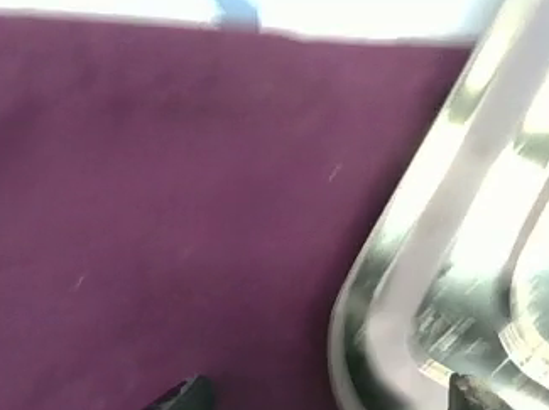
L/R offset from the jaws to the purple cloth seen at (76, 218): 55mm left
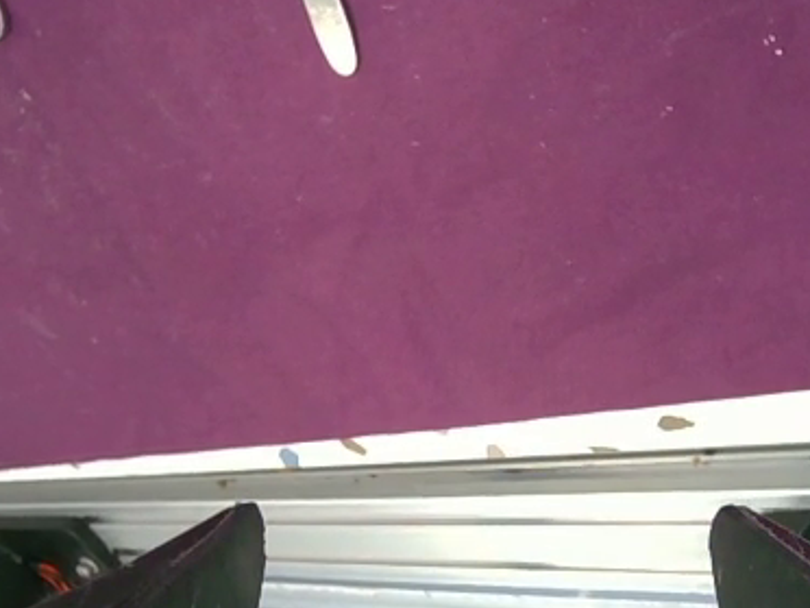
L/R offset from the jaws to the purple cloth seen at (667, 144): 48mm right
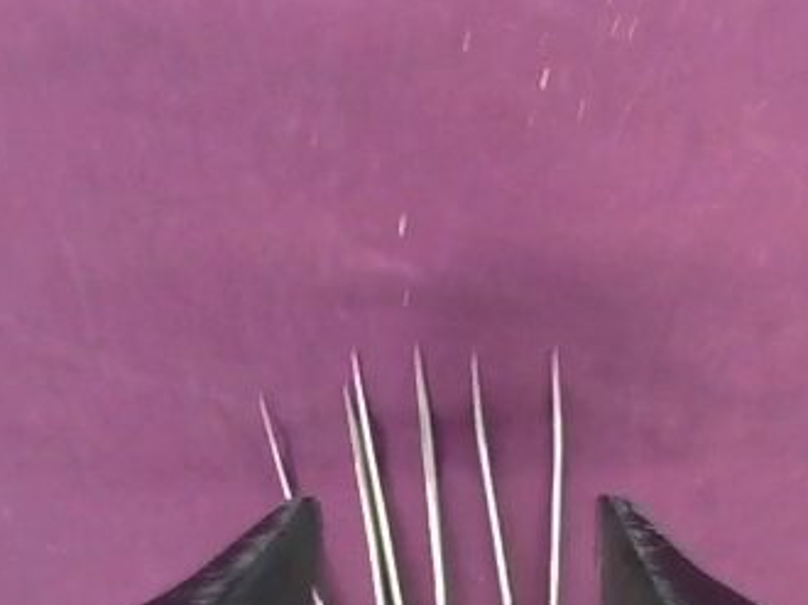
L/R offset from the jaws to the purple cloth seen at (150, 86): 59mm left
